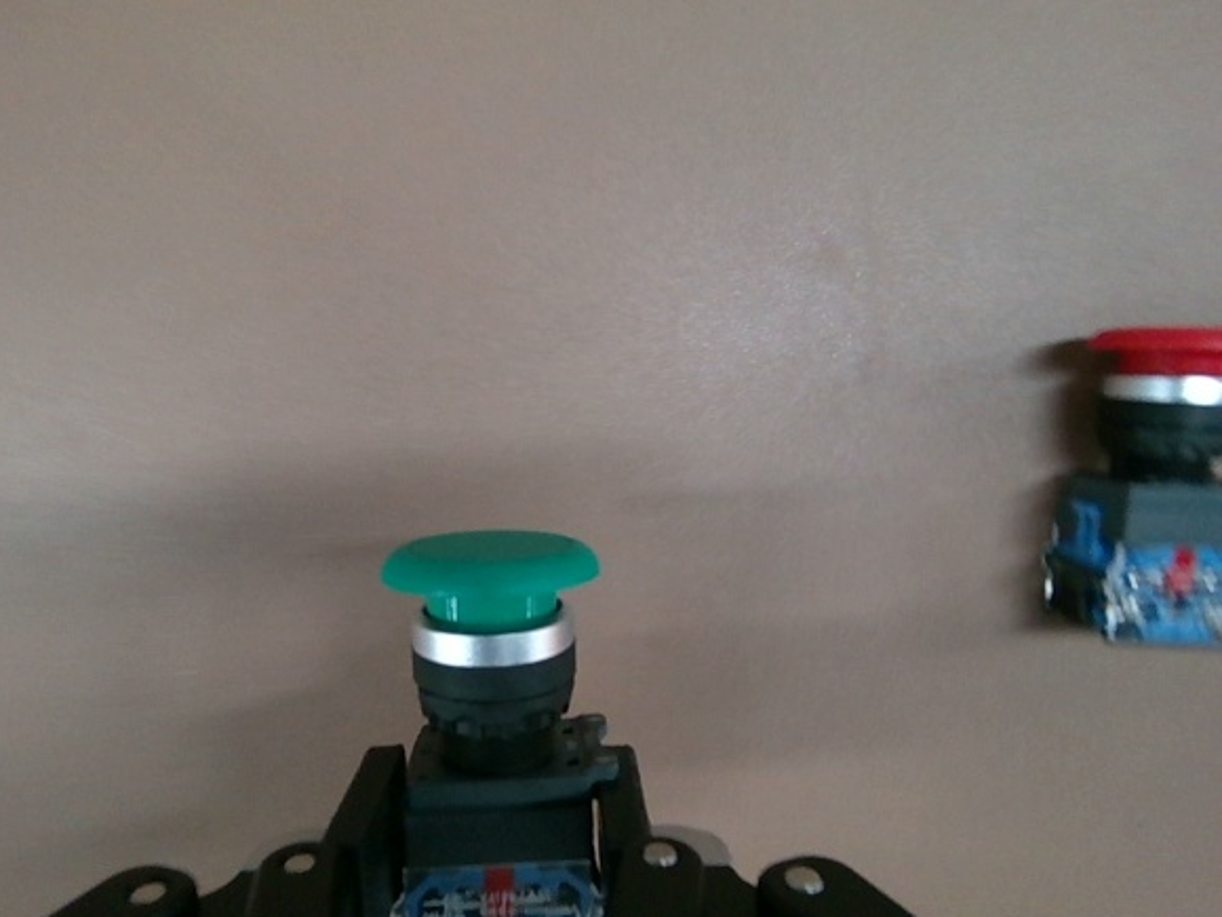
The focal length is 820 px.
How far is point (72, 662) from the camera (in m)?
0.23
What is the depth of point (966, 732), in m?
0.23
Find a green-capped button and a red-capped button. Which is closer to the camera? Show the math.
Green-capped button: at (485, 582), depth ≈ 13.7 cm
Red-capped button: at (1145, 350), depth ≈ 19.5 cm
Comparison: 13.7 < 19.5
Closer: green-capped button
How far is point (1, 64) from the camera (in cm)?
21.4
